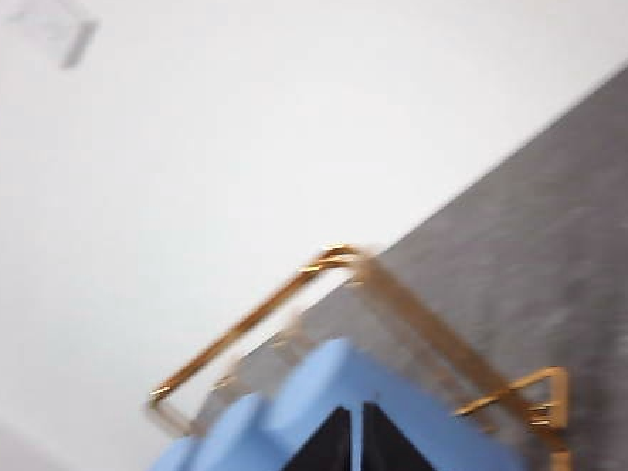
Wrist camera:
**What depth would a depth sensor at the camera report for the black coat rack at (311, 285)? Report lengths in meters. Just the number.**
not visible

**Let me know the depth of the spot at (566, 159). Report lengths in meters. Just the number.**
0.598

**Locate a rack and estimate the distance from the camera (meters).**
(357, 263), 0.327 metres

